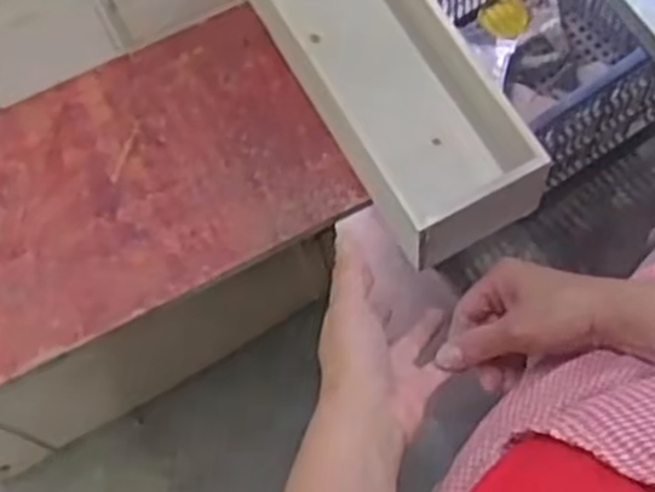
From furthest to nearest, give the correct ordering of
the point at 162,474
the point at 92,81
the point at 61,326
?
the point at 162,474, the point at 92,81, the point at 61,326

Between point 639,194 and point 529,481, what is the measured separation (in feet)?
3.434

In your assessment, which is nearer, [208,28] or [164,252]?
[164,252]

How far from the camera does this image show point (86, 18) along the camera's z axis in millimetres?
824

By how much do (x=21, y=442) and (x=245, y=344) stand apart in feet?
0.954

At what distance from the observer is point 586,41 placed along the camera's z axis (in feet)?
4.414

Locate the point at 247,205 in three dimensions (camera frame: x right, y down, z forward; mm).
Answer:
(-71, -37, 816)

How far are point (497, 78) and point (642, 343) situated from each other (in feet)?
2.790

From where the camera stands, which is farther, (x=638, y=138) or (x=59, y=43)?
(x=638, y=138)

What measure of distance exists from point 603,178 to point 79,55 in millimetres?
760

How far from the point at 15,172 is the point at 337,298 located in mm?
423

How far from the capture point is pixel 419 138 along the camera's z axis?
2.665ft

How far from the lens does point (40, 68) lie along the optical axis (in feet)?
2.797

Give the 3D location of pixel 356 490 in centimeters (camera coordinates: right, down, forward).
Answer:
(1.6, 12.6, 46.2)

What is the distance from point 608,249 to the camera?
1.219 metres

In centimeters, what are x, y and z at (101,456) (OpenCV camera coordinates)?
(-28.4, 26.7, 118.3)

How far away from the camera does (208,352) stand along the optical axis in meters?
1.203

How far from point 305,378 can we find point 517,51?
58.9 cm

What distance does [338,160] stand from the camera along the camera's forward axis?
820mm

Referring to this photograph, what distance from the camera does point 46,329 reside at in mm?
785

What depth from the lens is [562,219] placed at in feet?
4.113

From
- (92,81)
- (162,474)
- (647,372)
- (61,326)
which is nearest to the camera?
(647,372)

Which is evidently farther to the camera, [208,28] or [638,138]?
[638,138]
